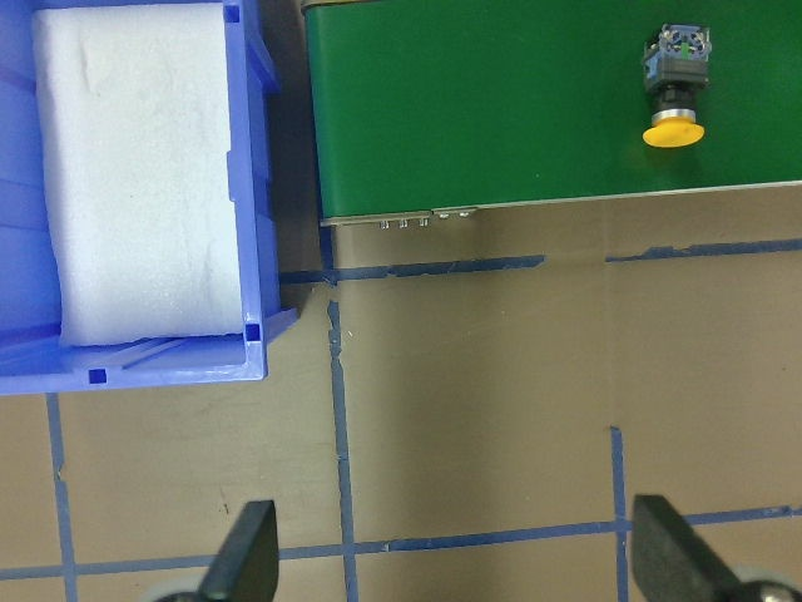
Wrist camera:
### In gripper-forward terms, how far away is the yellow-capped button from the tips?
That'd be 10.2 in.

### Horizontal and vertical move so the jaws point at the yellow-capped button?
Needs 6.8 in right and 5.9 in up to point at the yellow-capped button.

